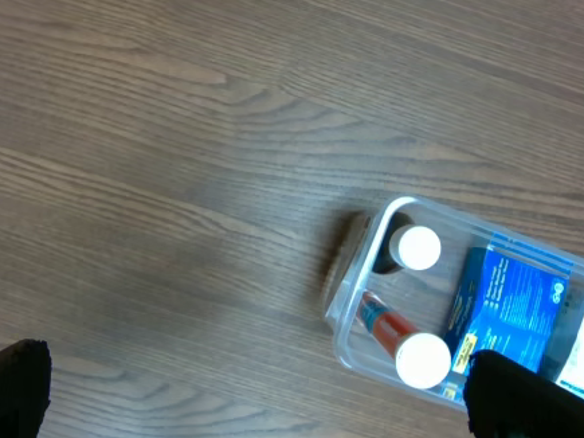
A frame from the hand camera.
Less than 50 centimeters between the lens and the spot at pixel [171, 110]? Yes or no?
=> Yes.
What's the distance to the spot at pixel [561, 79] from the camera position? (Unit: centimetres)
=> 44.3
Does the spot at pixel [516, 325] lie beyond 97 centimeters of the camera? Yes or no?
=> No.
